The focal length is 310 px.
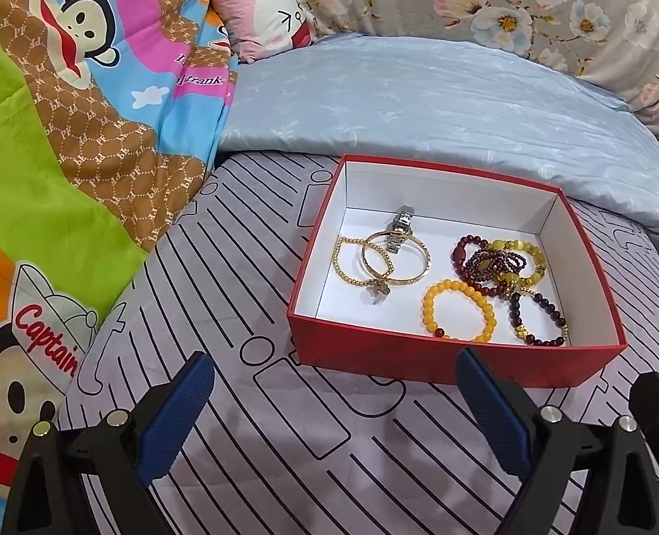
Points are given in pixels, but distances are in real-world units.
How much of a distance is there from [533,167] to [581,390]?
278mm

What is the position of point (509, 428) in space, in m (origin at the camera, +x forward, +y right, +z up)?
(0.066, 0.049, -0.044)

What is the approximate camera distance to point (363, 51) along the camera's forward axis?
2.404ft

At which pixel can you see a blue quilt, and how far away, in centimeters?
[433, 105], 44.3 centimeters

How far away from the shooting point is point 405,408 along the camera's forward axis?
0.189 metres

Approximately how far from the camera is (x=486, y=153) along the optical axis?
1.105 feet

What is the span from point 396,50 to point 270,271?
0.819 meters

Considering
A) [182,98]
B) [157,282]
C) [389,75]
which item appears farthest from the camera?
[389,75]

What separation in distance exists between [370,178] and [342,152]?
101mm

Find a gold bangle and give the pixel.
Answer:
(398,257)

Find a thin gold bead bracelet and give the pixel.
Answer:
[347, 267]

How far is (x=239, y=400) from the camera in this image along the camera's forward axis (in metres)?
0.195

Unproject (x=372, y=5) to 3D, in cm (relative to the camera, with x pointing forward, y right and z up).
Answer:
(75.9, 14.1, 87.1)

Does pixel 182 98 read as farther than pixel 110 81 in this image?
Yes

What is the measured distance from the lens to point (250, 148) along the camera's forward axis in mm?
401

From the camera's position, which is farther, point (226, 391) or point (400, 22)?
point (400, 22)

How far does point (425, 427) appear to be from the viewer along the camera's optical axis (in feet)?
0.587

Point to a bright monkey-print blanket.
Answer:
(27,135)

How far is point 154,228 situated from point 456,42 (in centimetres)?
106.0

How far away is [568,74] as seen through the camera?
715mm

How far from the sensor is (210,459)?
0.167 m

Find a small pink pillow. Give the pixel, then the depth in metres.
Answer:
(266, 13), 0.637 metres
